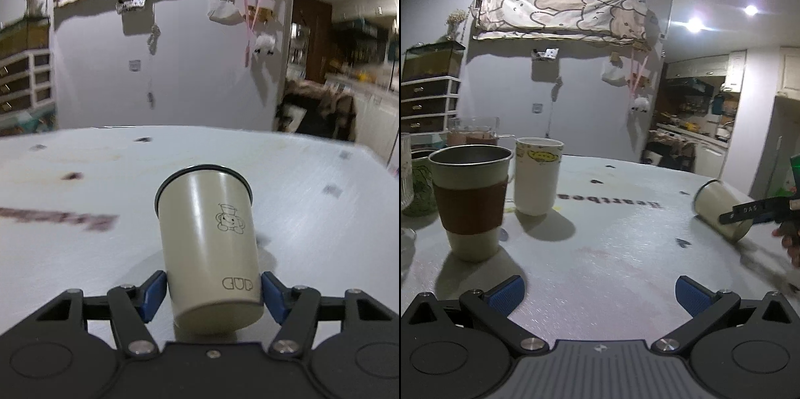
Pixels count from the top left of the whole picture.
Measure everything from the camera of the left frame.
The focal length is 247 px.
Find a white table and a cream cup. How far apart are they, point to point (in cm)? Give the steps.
White table: at (45, 250), depth ≈ 21.2 cm
Cream cup: at (207, 237), depth ≈ 12.8 cm
Gap across the image ≈ 17.7 cm
Depth gap = 21.2 − 12.8 = 8.4 cm
Distance = √(gap across the image² + depth gap²) = √(17.7² + 8.4²) = 19.6 cm
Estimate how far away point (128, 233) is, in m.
0.245
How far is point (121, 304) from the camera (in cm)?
8.0
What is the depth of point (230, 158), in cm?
40.4
